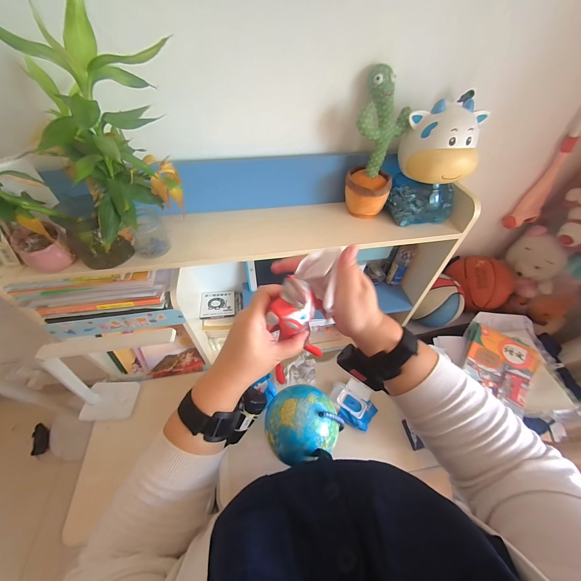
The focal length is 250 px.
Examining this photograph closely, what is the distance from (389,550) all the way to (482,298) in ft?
3.394

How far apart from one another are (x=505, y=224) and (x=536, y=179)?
180 millimetres

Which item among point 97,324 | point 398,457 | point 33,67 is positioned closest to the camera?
point 33,67

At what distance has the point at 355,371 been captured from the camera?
0.345m

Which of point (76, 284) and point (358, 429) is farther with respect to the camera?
point (358, 429)

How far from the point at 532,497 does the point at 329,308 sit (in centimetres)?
24.6

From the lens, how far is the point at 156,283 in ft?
2.022

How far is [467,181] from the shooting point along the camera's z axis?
1.072 metres

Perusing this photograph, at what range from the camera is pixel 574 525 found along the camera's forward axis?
19.6 cm

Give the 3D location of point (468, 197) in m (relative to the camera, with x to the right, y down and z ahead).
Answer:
(0.450, -0.234, 0.627)

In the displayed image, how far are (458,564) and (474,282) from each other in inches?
39.63

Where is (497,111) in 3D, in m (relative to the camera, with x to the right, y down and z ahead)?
(0.753, -0.652, 0.904)

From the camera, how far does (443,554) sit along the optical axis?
18.4 cm

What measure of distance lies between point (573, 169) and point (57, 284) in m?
1.631

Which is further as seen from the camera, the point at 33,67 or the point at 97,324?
the point at 97,324

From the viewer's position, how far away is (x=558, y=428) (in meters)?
0.838

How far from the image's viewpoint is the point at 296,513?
0.749ft

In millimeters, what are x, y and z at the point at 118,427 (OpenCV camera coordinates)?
(-589, 471, 851)

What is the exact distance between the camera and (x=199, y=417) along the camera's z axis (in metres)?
0.271

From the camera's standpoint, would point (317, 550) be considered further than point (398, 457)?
No

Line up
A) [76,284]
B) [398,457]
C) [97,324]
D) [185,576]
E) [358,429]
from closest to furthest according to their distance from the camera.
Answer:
[185,576]
[76,284]
[97,324]
[398,457]
[358,429]

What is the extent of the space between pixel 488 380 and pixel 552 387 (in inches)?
8.16

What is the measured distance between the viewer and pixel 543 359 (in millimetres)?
853
